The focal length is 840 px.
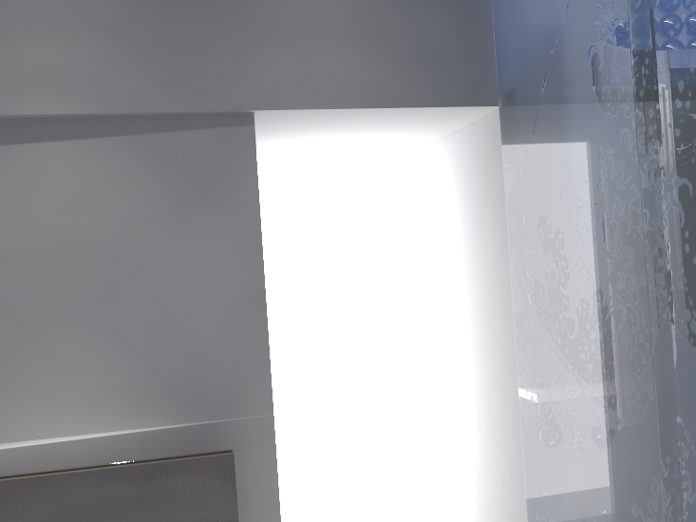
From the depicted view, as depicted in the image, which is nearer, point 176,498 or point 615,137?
point 615,137

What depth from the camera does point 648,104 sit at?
2.15 m

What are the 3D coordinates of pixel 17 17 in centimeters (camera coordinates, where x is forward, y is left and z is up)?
(287, 111, 82)

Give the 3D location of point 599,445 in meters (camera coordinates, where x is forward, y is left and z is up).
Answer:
(2.59, -0.78, -0.58)

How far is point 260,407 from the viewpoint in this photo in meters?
3.06

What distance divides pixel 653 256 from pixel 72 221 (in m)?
1.92

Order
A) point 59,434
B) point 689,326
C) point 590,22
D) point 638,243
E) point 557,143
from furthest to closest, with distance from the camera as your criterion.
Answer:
point 59,434 → point 557,143 → point 590,22 → point 638,243 → point 689,326

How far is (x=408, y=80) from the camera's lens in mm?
3173

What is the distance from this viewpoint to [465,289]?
12.6 feet

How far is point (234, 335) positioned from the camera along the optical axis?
9.99 ft

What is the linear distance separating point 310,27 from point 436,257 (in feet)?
5.06

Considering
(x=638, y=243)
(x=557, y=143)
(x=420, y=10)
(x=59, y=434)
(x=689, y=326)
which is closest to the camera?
(x=689, y=326)

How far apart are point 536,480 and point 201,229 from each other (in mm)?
1537

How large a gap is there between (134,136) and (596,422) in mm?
1837

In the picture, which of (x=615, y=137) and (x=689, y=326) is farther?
(x=615, y=137)

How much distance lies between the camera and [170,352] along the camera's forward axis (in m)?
3.00

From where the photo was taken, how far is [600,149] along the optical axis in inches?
97.1

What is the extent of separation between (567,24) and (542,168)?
50 centimetres

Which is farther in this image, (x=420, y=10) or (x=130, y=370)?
(x=420, y=10)

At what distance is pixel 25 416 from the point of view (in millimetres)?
2909

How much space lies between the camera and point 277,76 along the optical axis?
3064 millimetres

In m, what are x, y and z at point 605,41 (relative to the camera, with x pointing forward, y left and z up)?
(2.40, -0.74, 0.63)

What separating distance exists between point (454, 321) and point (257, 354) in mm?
1276
